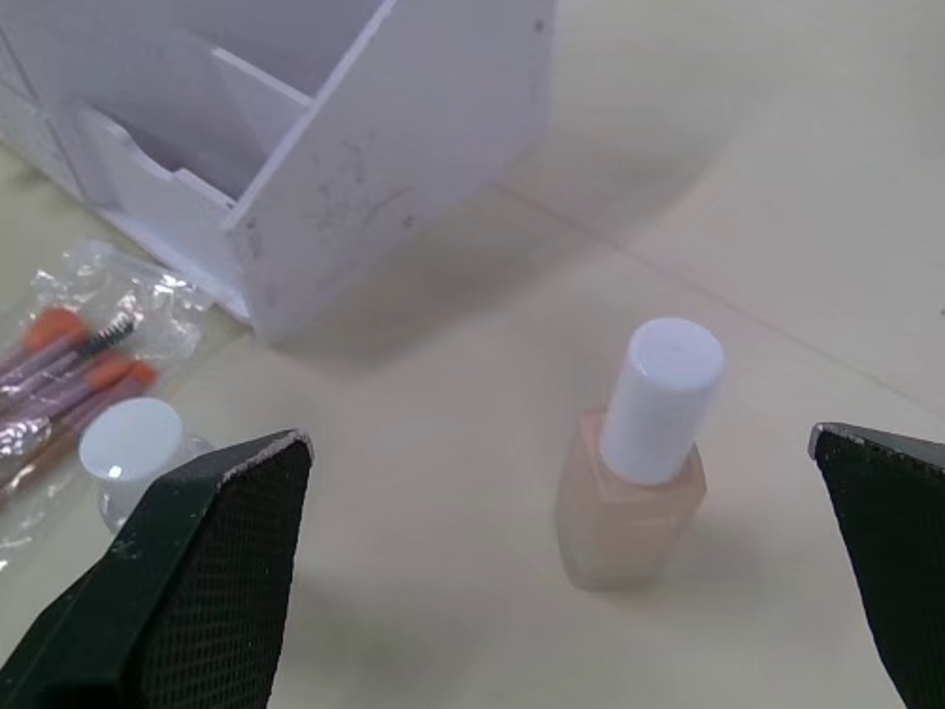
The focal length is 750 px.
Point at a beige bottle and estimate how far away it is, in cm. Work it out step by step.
Location: (634, 489)
Edges: (573, 439), (701, 471)
Size in the image = √((701 − 573)² + (471 − 439)²) = 132 px
True size ≈ 3.7 cm
Distance = focal length × true size ÷ size in the image = 750 × 3.7 ÷ 132 = 21.0 cm
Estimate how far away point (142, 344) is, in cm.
30.5
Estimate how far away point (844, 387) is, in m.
0.309
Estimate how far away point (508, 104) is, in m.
0.354
